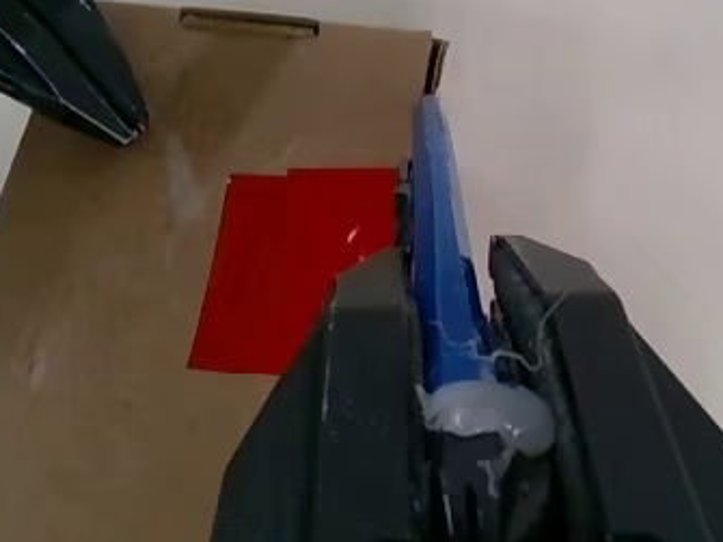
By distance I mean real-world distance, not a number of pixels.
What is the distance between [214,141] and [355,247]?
0.04 metres

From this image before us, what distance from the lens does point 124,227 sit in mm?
181

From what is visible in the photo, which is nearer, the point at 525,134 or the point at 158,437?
the point at 158,437

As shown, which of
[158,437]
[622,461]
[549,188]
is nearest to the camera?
[622,461]

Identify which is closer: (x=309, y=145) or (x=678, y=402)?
(x=678, y=402)

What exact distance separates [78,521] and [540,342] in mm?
115

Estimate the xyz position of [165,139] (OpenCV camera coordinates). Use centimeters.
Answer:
(-4.3, -2.9, 18.8)

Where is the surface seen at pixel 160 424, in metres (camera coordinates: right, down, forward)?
(-0.038, 0.029, 0.166)

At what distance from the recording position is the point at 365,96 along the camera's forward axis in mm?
191

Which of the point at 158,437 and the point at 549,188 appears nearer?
the point at 158,437

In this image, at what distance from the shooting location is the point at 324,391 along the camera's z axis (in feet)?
0.23

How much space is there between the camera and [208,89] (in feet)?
0.63

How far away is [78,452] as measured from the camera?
0.542ft

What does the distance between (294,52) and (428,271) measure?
0.401 feet

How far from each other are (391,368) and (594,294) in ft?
0.07

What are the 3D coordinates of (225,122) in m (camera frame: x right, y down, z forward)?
(-0.030, -0.033, 0.189)

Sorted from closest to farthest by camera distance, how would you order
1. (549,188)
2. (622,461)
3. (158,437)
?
(622,461) < (158,437) < (549,188)

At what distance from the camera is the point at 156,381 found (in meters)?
0.17

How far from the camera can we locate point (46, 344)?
17.3cm

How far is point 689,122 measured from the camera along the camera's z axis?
25.1 centimetres

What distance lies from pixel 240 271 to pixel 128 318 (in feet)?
0.08

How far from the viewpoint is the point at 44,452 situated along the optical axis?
165 millimetres
